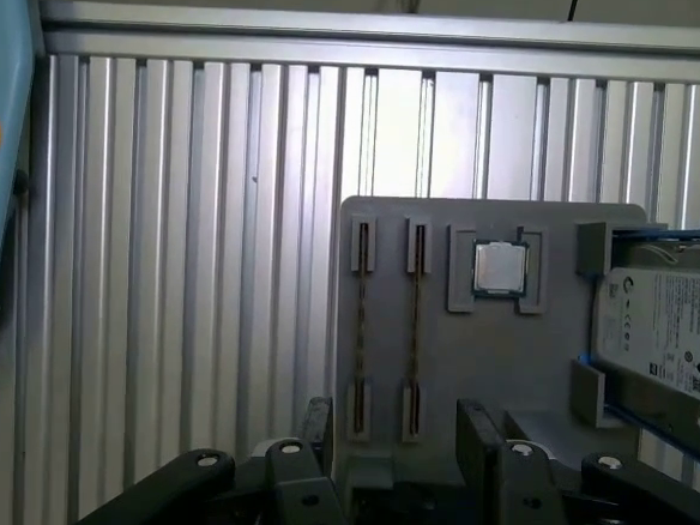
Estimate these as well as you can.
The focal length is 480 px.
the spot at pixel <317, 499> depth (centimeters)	8.7
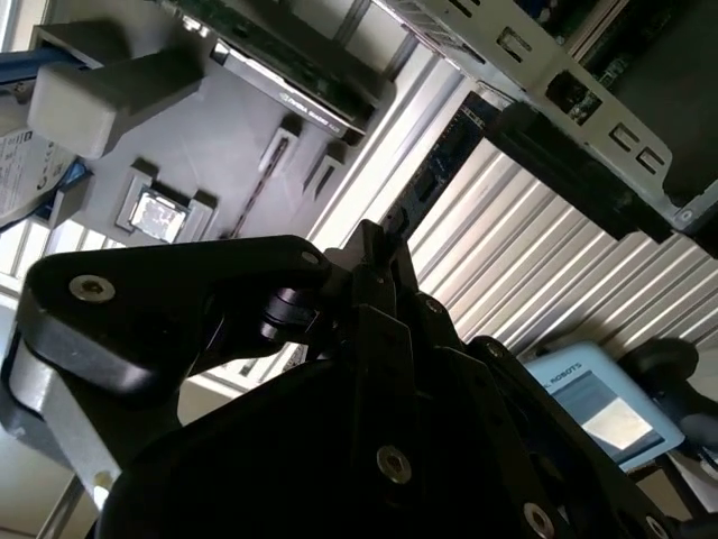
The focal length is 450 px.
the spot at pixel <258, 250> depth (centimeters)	10.2
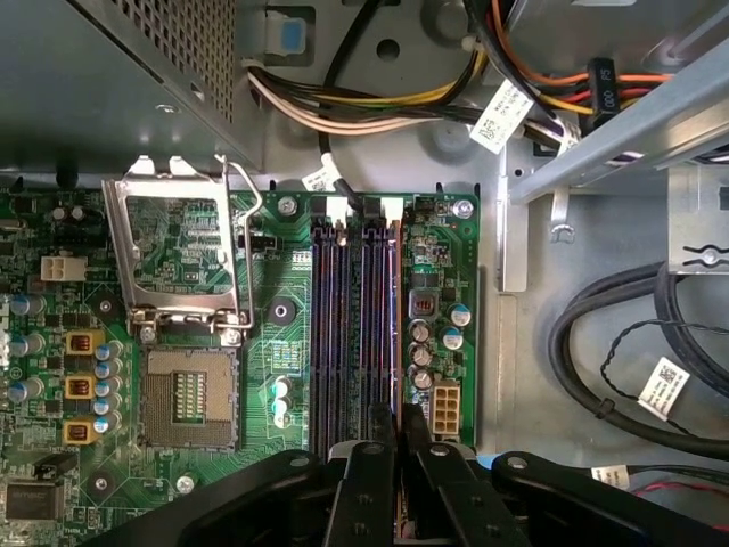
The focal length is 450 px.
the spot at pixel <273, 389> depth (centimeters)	18.7
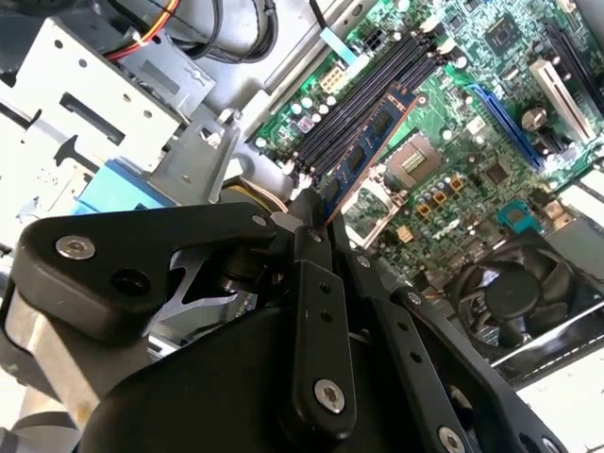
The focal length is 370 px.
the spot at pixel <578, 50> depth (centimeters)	28.9
